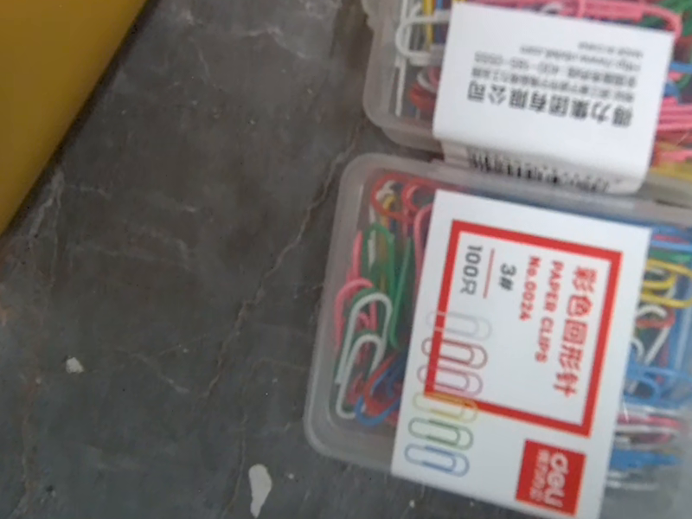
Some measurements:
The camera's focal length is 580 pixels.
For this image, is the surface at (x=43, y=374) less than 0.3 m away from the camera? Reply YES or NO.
YES.
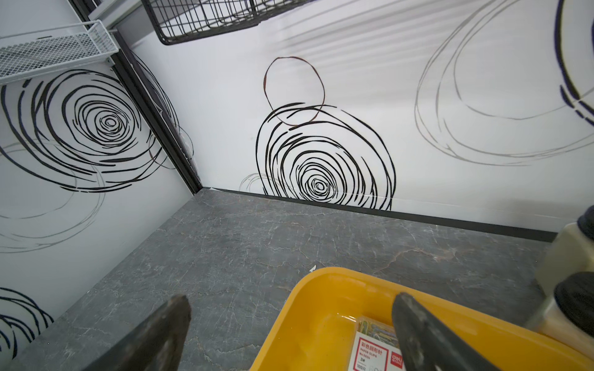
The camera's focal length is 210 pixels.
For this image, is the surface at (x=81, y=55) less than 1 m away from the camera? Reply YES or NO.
YES.
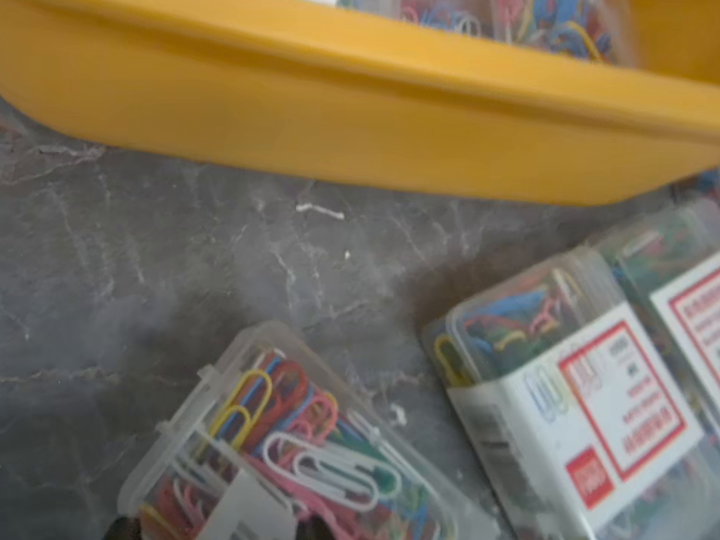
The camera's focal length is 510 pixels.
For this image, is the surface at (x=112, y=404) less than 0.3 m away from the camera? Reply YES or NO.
YES.
